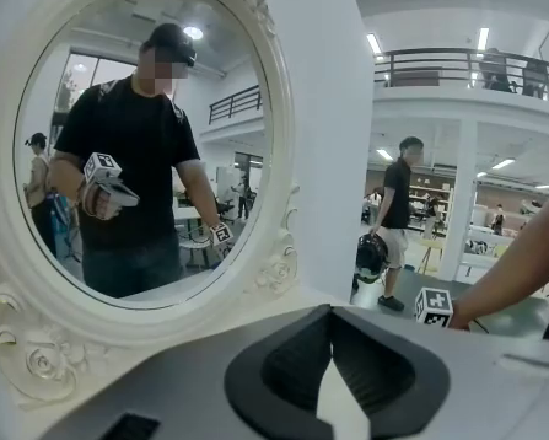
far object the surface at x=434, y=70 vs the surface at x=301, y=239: surface at x=434, y=70
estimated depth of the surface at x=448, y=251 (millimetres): 1844
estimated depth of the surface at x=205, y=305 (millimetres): 355
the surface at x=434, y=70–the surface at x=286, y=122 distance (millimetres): 3591
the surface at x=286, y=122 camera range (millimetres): 413
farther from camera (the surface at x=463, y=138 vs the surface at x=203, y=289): surface at x=463, y=138
